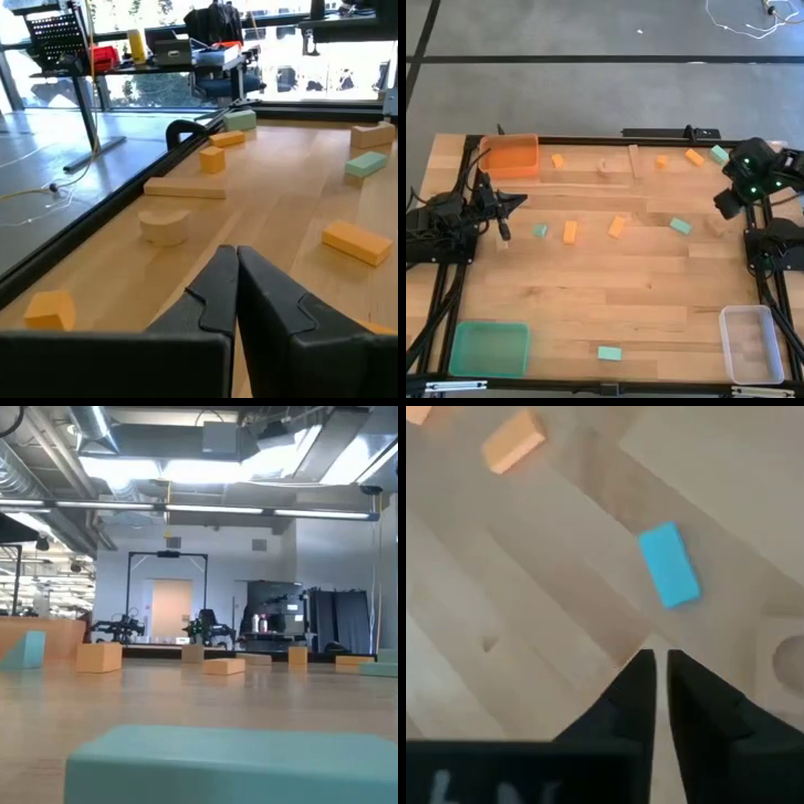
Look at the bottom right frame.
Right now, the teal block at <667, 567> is 6.8 inches from the gripper tips.
